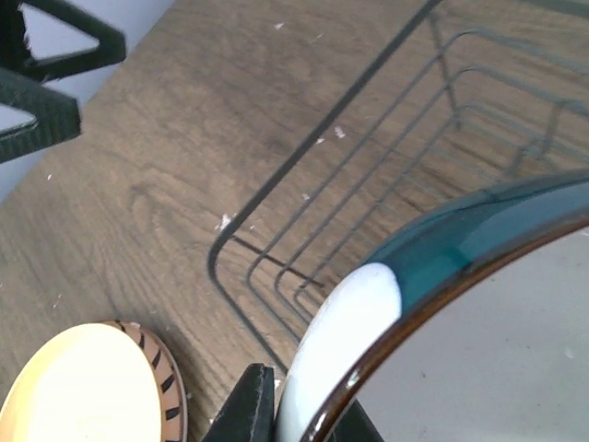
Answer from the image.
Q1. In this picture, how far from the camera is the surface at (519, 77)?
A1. 35.5 centimetres from the camera.

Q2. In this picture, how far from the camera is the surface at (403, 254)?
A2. 7.6 centimetres from the camera.

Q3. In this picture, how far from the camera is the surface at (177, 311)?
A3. 40.3 centimetres from the camera.

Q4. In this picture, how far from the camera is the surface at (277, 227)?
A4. 39.5 centimetres from the camera.

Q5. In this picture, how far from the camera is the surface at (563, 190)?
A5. 6.9 centimetres from the camera.

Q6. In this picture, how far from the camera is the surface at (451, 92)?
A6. 37.6 centimetres from the camera.

